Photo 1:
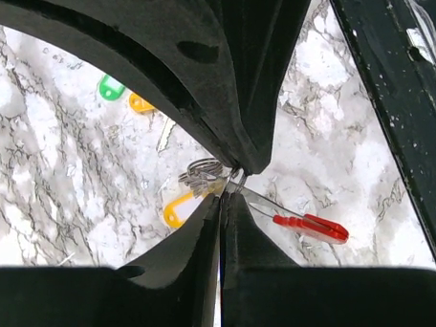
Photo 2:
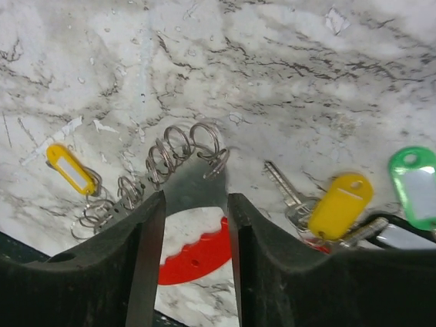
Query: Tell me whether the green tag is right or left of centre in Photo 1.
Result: Left
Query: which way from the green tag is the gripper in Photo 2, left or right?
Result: Left
